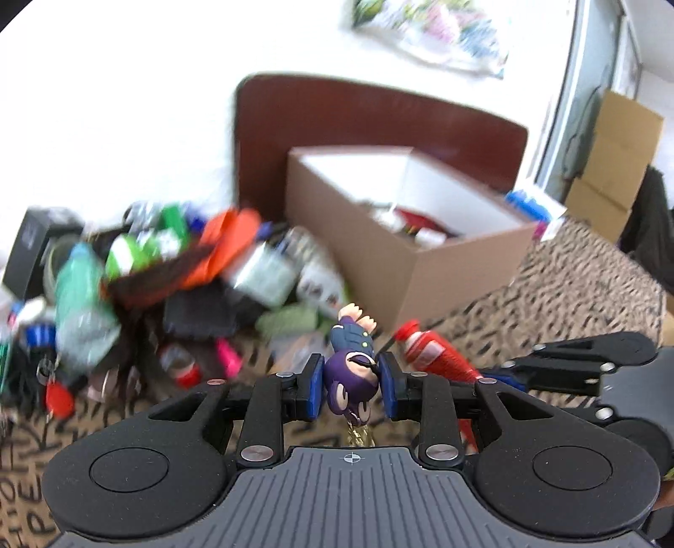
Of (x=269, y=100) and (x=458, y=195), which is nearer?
(x=269, y=100)

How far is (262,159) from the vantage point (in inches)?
17.62

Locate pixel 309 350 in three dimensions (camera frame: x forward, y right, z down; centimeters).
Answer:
(31.1, -3.9, 6.3)

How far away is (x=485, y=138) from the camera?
0.701m

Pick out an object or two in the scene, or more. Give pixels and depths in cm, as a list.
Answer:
- brown cardboard box [426,274]: 30.7 cm
- small purple rubber doll keychain [352,371]: 12.7 cm

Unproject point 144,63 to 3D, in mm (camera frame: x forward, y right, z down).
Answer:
(265, -267, -290)

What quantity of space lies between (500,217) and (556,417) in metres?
0.464

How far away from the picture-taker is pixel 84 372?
0.199 m

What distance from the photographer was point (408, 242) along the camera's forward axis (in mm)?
286

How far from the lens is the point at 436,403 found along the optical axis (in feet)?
0.269

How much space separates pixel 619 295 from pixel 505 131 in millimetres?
531

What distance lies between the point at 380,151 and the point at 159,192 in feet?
1.288

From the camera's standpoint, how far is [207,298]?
29.1cm

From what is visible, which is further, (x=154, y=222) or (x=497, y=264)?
(x=497, y=264)

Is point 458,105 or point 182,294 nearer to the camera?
point 182,294

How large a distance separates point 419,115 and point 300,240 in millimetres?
385

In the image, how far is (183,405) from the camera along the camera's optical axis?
3.05 inches

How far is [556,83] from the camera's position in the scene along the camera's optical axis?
31.83 inches
